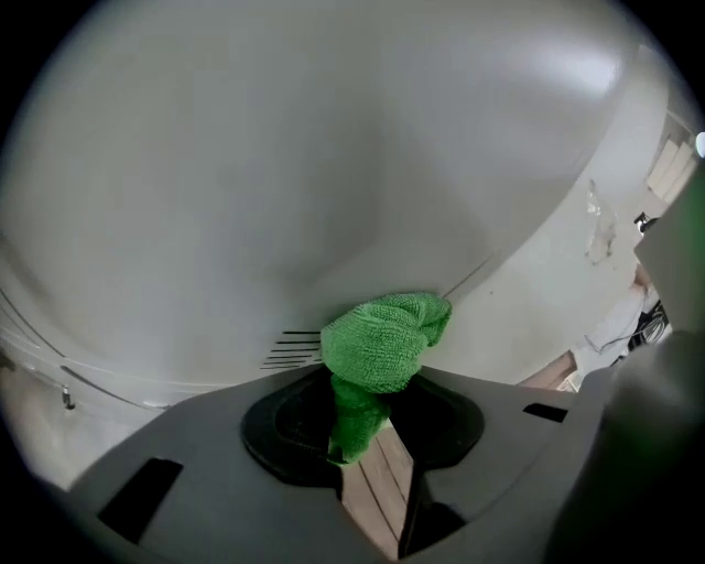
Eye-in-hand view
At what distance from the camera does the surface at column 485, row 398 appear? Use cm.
4.7
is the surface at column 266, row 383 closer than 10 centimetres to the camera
Yes.
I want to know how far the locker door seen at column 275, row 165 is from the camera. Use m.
0.034
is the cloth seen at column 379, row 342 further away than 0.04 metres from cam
Yes.
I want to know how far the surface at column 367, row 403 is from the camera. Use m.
0.077
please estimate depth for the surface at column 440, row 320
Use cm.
11.0
